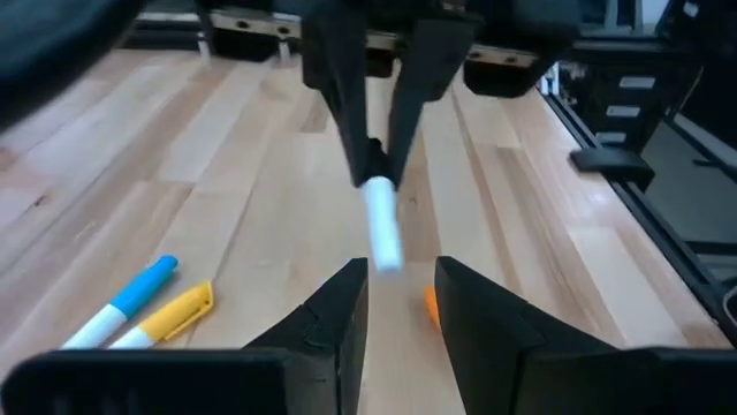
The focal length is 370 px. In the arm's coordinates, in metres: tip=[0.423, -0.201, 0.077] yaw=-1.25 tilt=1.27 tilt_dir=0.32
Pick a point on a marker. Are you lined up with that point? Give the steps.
Marker: at (190, 306)
Going straight down, the gripper lands at: (395, 410)
Offset right in the image ≈ -0.102 m
Offset up in the image ≈ 0.044 m
Image right, in the arm's axes = (cos(yaw), sin(yaw)) = (cos(-1.25), sin(-1.25)) = (0.315, -0.949)
Image up, in the arm's axes = (-sin(yaw), cos(yaw)) = (0.949, 0.315)
Move = offset right × image right + offset up × image up = -0.102 × (0.315, -0.949) + 0.044 × (0.949, 0.315) = (0.010, 0.111) m
New position = tip + move = (0.423, -0.201) + (0.010, 0.111) = (0.433, -0.090) m
Distance to move = √(0.010² + 0.111²) = 0.111 m
Lined up (within 0.02 m)? 0.111 ≥ 0.02, so no
